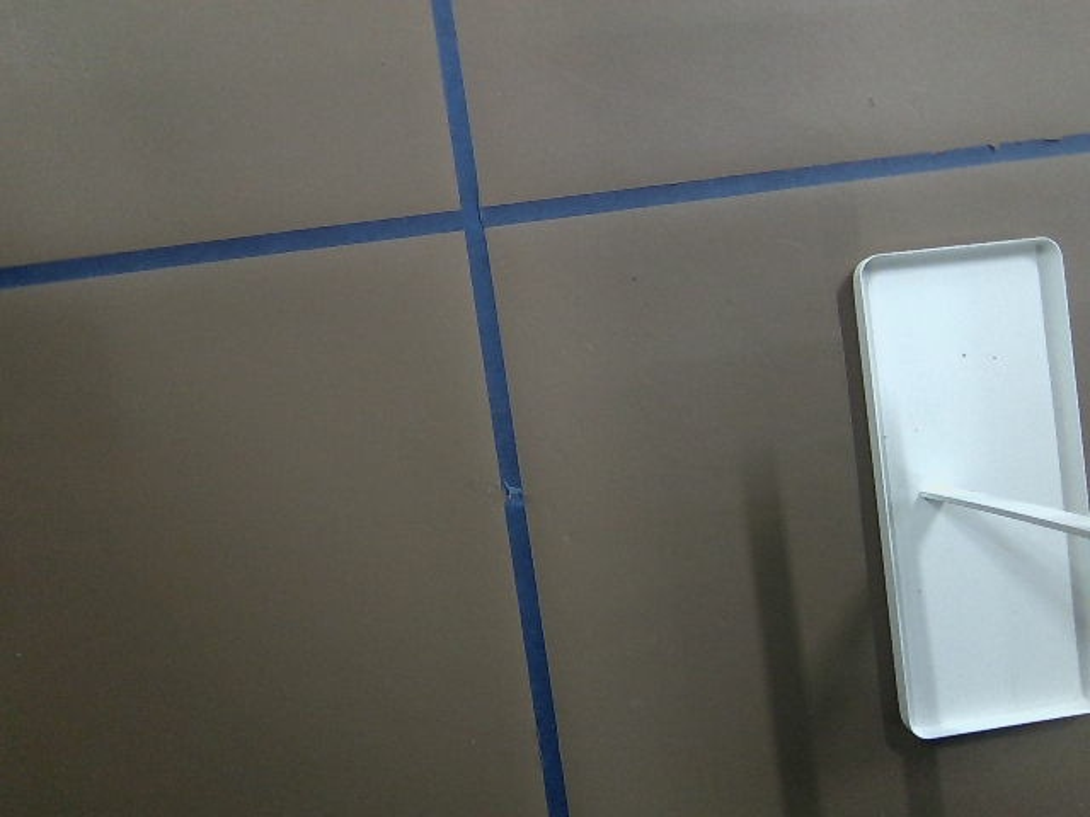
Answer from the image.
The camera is 387mm above the tabletop.
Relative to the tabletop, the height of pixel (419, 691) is 0mm.
